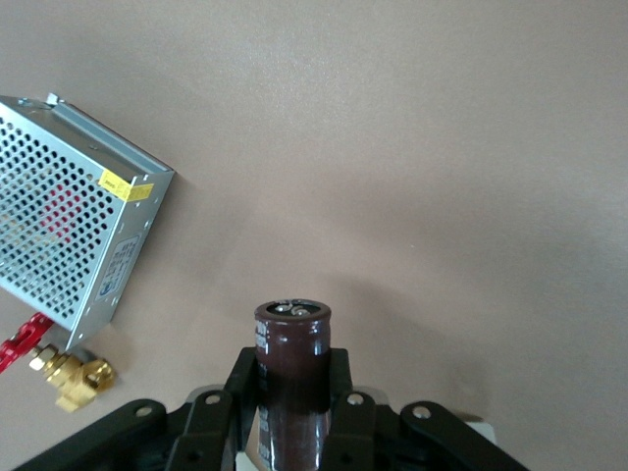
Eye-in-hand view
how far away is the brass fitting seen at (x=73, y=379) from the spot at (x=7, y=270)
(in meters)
0.089 metres
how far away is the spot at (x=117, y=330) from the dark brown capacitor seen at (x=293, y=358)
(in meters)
0.199 metres
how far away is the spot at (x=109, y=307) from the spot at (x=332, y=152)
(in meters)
0.187 metres
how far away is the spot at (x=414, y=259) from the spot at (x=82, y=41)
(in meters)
0.239 metres
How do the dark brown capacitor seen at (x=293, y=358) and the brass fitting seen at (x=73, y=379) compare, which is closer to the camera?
The dark brown capacitor
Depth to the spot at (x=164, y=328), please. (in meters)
0.269 metres
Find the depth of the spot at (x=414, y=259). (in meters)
0.221 metres
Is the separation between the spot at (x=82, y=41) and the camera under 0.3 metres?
Yes
